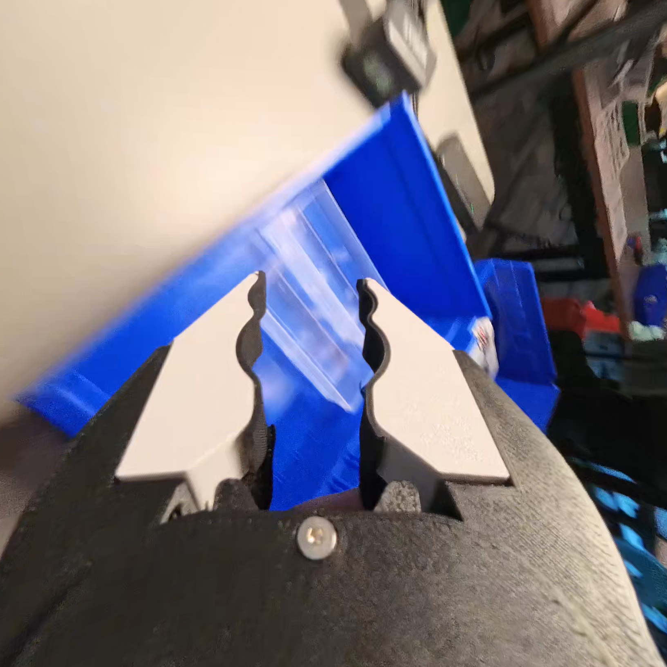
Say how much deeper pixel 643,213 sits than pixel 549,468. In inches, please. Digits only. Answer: 71.8
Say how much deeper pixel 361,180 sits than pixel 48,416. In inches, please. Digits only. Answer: 5.5
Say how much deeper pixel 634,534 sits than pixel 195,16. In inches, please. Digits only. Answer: 110.6
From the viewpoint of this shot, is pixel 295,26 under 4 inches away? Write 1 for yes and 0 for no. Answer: 0
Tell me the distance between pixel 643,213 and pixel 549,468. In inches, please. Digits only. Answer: 101.8
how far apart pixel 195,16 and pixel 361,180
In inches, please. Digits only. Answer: 6.9
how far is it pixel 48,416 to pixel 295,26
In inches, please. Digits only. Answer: 14.1
